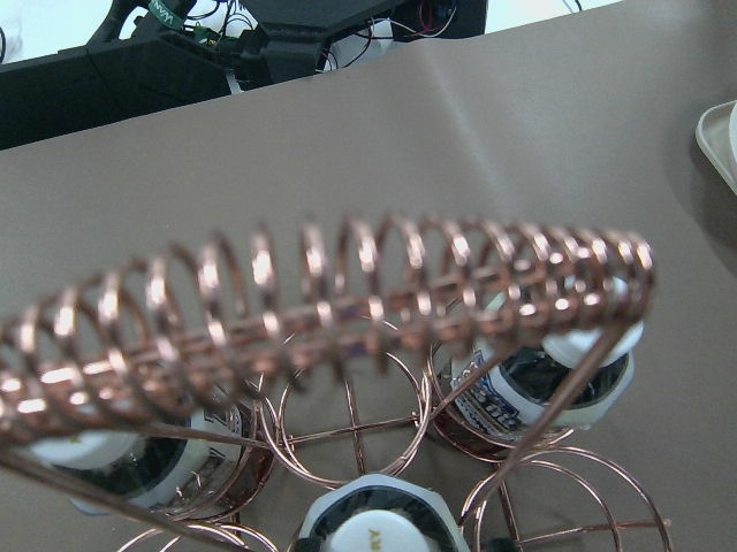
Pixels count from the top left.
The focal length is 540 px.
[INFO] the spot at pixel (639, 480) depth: 14 inches
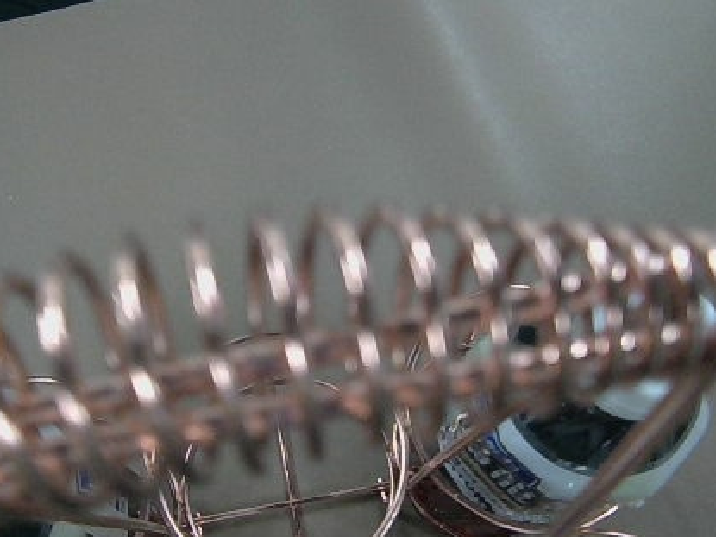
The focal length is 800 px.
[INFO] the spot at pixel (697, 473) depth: 15 inches
